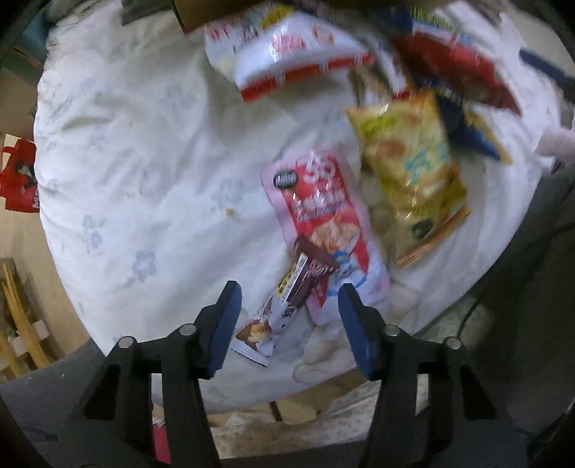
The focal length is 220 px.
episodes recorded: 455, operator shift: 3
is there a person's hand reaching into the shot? no, there isn't one
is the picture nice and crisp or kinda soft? it's a bit soft and grainy, without much crisp detail.
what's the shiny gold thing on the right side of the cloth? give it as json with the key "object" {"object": "snack wrapper"}
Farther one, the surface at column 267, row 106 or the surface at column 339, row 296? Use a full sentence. Out of the surface at column 267, row 106 and the surface at column 339, row 296, the one further from the camera is the surface at column 267, row 106.
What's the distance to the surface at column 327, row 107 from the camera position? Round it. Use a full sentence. The distance between the camera and the surface at column 327, row 107 comes out to 0.14 m.
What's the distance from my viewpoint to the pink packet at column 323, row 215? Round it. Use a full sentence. From the lens, the pink packet at column 323, row 215 is about 0.14 m away.
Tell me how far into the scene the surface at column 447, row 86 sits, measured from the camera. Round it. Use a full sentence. Along the camera's viewing axis, the surface at column 447, row 86 is 0.11 m out.
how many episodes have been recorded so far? 455 episodes
